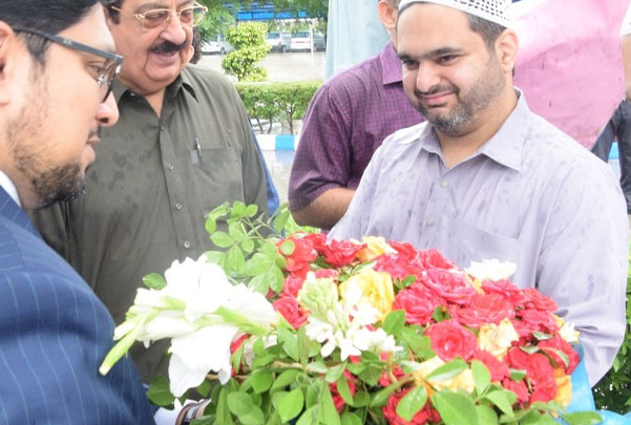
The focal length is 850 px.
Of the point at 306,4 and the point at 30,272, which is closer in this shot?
the point at 30,272

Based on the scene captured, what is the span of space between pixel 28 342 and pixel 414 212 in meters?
1.85

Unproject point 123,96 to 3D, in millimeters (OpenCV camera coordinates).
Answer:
(-730, -444, 3204)

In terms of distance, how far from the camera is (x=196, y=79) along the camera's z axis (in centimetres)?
356

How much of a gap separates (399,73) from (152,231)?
5.23 feet

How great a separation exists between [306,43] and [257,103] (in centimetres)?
3436

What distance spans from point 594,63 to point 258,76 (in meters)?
19.7

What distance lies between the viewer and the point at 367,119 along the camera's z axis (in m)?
4.10

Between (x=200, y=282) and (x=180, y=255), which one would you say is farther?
(x=180, y=255)

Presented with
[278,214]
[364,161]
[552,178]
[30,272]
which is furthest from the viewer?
[364,161]

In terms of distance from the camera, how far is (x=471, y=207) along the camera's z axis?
2.78 metres

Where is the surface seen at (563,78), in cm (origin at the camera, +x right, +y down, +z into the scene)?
(125, -68, 452)

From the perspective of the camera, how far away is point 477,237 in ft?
8.98

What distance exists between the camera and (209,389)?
1.68m

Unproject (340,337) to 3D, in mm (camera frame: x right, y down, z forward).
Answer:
(42, 213, 1458)

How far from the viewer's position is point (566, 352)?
164cm

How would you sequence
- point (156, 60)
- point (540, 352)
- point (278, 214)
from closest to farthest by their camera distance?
1. point (540, 352)
2. point (278, 214)
3. point (156, 60)

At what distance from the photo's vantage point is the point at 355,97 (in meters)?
4.11

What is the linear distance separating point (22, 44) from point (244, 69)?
2245 centimetres

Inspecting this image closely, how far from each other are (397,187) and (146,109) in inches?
39.9

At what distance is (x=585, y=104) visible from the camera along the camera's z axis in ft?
15.1

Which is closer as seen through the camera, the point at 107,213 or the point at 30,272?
the point at 30,272

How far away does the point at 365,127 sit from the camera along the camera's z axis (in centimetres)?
409
